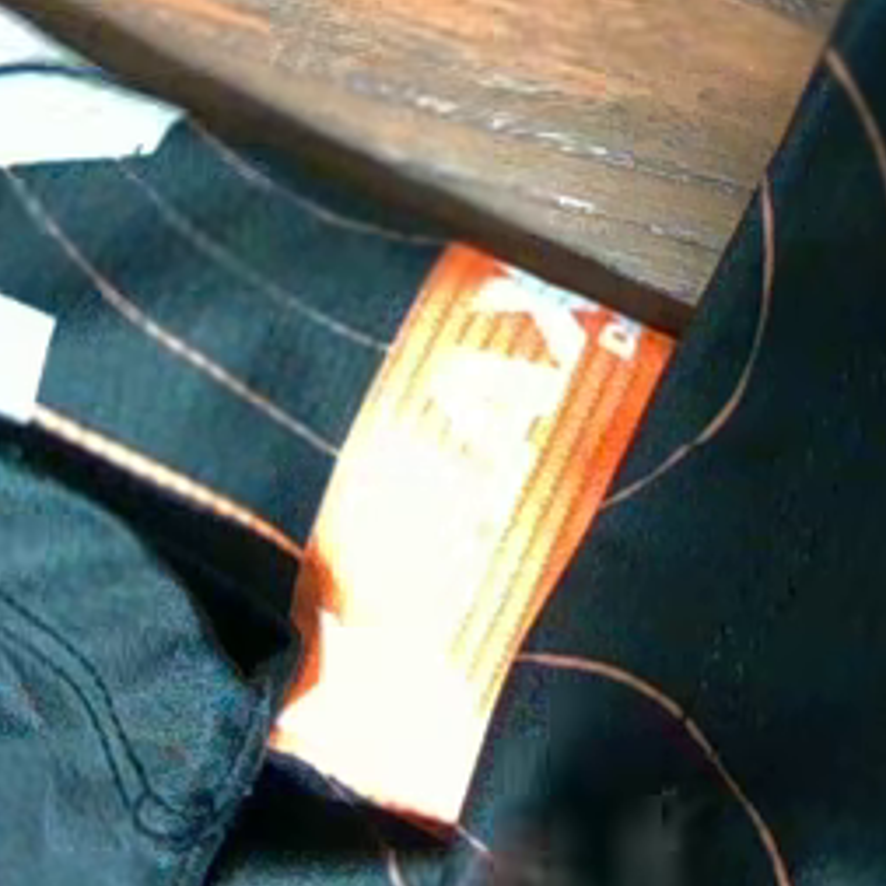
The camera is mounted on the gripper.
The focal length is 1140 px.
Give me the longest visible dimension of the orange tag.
around 0.054 m
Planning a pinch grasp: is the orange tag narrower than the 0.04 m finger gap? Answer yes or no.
yes
